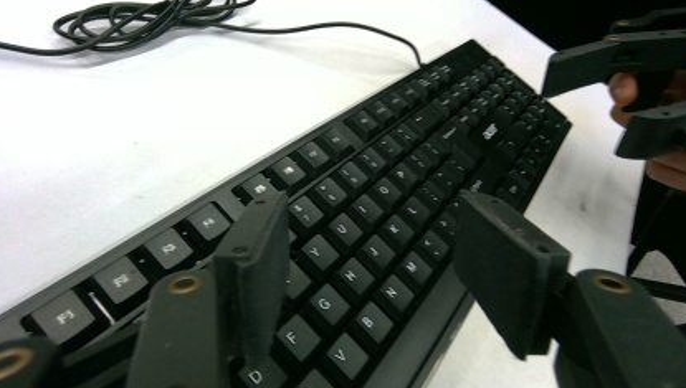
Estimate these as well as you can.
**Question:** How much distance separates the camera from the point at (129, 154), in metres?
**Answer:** 0.181 m

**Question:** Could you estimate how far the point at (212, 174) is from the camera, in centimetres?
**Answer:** 19.1 cm

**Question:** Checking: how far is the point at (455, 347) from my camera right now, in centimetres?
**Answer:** 18.4 cm

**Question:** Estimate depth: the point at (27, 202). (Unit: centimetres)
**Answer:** 15.2 cm

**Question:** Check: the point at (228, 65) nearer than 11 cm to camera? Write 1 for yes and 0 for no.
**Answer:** 0

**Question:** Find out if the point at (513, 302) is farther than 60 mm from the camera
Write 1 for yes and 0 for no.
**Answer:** 1

